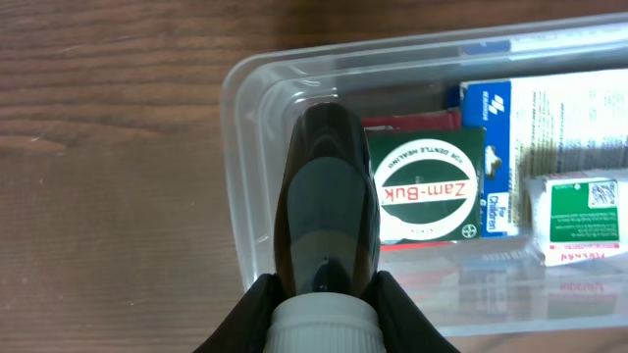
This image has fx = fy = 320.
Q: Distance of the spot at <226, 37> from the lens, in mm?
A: The spot at <226, 37> sits about 223 mm away.
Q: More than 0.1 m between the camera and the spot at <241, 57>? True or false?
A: true
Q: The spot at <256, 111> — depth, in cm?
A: Its depth is about 23 cm.
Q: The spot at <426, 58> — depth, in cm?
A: Estimated at 22 cm.
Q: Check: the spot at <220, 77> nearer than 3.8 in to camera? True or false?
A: false
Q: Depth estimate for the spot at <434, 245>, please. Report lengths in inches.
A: Somewhere near 9 in.
